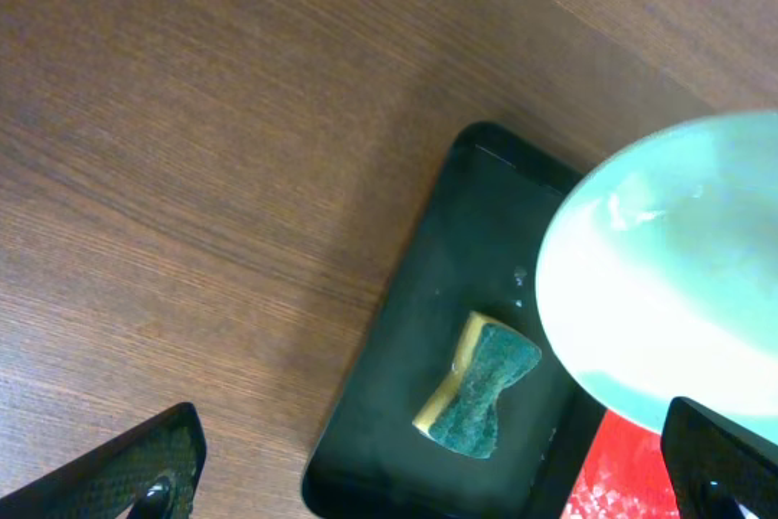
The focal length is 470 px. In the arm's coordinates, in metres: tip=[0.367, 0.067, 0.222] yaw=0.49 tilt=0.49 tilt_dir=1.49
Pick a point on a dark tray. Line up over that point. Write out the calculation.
Dark tray: pixel (408, 332)
Spot straight below the gripper: (340, 294)
Offset right in the image ≈ 0.047 m
Offset up in the image ≈ -0.027 m
Image right, in the arm's axes = (cos(yaw), sin(yaw)) = (cos(0.49), sin(0.49)) = (0.882, 0.471)
Image up, in the arm's axes = (-sin(yaw), cos(yaw)) = (-0.471, 0.882)
Move = offset right * image right + offset up * image up = 0.047 * (0.882, 0.471) + (-0.027) * (-0.471, 0.882) = (0.054, -0.002) m
Target = tip + move = (0.367, 0.067) + (0.054, -0.002) = (0.421, 0.065) m
Length of the move = sqrt(0.054^2 + (-0.002)^2) = 0.054 m
Lined up to begin with (within 0.02 m)? 0.054 >= 0.02, so no
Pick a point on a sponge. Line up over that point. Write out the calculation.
Sponge: pixel (479, 388)
Spot straight below the gripper: (340, 294)
Offset right in the image ≈ 0.091 m
Offset up in the image ≈ -0.065 m
Image right, in the arm's axes = (cos(yaw), sin(yaw)) = (cos(0.49), sin(0.49)) = (0.882, 0.471)
Image up, in the arm's axes = (-sin(yaw), cos(yaw)) = (-0.471, 0.882)
Move = offset right * image right + offset up * image up = 0.091 * (0.882, 0.471) + (-0.065) * (-0.471, 0.882) = (0.111, -0.014) m
Target = tip + move = (0.367, 0.067) + (0.111, -0.014) = (0.478, 0.053) m
Length of the move = sqrt(0.111^2 + (-0.014)^2) = 0.112 m
Lined up to begin with (within 0.02 m)? 0.112 >= 0.02, so no
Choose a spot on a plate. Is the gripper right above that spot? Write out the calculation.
Plate: pixel (723, 274)
Spot straight below the gripper: (340, 294)
Offset right in the image ≈ 0.176 m
Offset up in the image ≈ 0.022 m
Image right, in the arm's axes = (cos(yaw), sin(yaw)) = (cos(0.49), sin(0.49)) = (0.882, 0.471)
Image up, in the arm's axes = (-sin(yaw), cos(yaw)) = (-0.471, 0.882)
Move = offset right * image right + offset up * image up = 0.176 * (0.882, 0.471) + 0.022 * (-0.471, 0.882) = (0.145, 0.102) m
Target = tip + move = (0.367, 0.067) + (0.145, 0.102) = (0.512, 0.169) m
Length of the move = sqrt(0.145^2 + 0.102^2) = 0.177 m
Lined up (within 0.02 m)? 0.177 >= 0.02, so no
